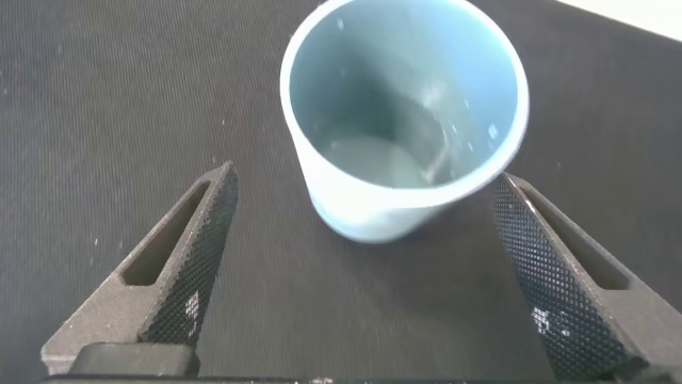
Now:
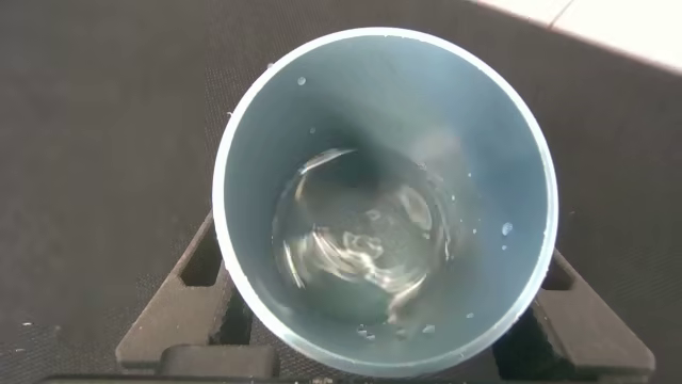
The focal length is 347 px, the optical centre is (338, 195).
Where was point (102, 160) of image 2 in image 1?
[152, 110]
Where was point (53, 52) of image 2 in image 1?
[108, 20]
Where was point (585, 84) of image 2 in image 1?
[583, 48]
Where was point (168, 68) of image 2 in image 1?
[207, 33]
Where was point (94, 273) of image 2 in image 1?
[146, 202]
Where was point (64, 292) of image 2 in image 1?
[122, 217]
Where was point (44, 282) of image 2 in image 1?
[106, 208]
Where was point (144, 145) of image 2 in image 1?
[186, 98]
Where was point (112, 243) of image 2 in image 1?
[161, 178]
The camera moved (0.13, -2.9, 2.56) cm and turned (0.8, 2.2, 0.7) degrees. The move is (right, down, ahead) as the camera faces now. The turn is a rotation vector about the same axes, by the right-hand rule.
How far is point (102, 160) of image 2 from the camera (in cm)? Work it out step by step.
Match in image 1: (152, 110)
Lens distortion: small
Without the rotation = (152, 110) rotated by (-0.8, -2.2, -0.7) degrees = (134, 116)
Parallax in y = 116 − 160 = -44 px
Pixels from centre = 116 − 195 = -79 px
Depth = (focal length × move down − pixels from centre × move ahead) ÷ parallax = (347 × (-2.9) − (-79) × 2.56) ÷ (-44) = (-1006.3 − (-202.24)) ÷ (-44) = -804.06 ÷ (-44) = 18.3 cm
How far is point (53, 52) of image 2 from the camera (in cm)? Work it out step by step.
Match in image 1: (108, 20)
Lens distortion: small
Without the rotation = (108, 20) rotated by (-0.8, -2.2, -0.7) degrees = (88, 24)
Parallax in x = 88 − 53 = 35 px
Pixels from centre = 88 − 338 = -250 px
Depth = (focal length × move right − pixels from centre × move ahead) ÷ parallax = (347 × 0.13 − (-250) × 2.56) ÷ 35 = (45.11 − (-640)) ÷ 35 = 685.11 ÷ 35 = 19.6 cm
